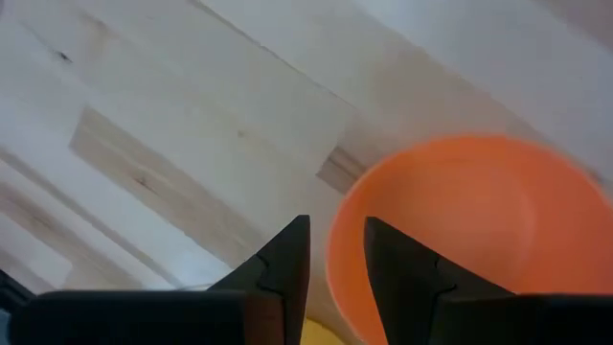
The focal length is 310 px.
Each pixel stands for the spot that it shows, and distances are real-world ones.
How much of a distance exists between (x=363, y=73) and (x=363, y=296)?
118 millimetres

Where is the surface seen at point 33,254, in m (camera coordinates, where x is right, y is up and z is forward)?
(-0.228, -0.065, 0.255)

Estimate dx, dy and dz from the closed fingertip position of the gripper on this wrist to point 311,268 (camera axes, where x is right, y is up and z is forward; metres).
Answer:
(-0.009, -0.042, 0.093)

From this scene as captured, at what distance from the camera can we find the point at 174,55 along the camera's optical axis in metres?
0.187

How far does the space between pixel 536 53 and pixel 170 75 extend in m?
0.199

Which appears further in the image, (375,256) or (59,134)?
(59,134)

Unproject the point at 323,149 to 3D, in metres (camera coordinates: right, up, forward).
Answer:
(0.008, 0.015, 0.182)

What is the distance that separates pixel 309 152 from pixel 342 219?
1.74 inches

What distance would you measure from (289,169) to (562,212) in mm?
144

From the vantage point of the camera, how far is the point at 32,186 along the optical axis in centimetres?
23.7

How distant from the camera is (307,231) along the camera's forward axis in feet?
0.305

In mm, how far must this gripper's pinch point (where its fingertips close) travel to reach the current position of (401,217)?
80

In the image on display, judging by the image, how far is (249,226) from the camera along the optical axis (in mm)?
205

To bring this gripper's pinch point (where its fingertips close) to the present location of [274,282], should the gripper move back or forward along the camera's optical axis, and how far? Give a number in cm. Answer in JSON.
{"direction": "back", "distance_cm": 4.7}

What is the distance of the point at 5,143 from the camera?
23.3cm

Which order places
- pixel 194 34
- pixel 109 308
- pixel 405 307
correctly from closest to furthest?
pixel 109 308, pixel 405 307, pixel 194 34

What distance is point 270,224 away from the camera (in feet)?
0.660

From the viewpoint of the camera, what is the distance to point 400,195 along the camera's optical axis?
174 millimetres

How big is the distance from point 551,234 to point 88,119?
0.948 feet

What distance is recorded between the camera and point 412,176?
0.171 m

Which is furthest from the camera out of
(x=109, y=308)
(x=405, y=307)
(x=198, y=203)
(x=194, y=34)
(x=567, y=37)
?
(x=198, y=203)

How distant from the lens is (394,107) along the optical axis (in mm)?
168

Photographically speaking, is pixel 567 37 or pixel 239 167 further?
pixel 239 167

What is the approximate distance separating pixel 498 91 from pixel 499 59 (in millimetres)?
15

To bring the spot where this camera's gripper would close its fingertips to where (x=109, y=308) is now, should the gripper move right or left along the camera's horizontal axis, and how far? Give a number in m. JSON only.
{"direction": "left", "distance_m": 0.034}

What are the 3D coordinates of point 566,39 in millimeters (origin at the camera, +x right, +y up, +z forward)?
(120, 63, 144)

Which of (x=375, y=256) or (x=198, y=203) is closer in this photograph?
(x=375, y=256)
